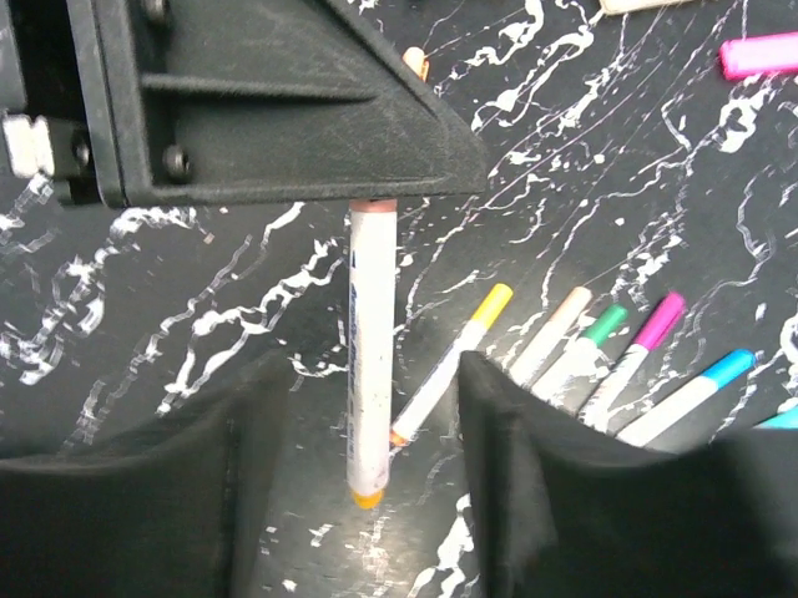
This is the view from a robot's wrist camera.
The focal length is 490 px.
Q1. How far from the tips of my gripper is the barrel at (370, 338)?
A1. My estimate: 1.3 centimeters.

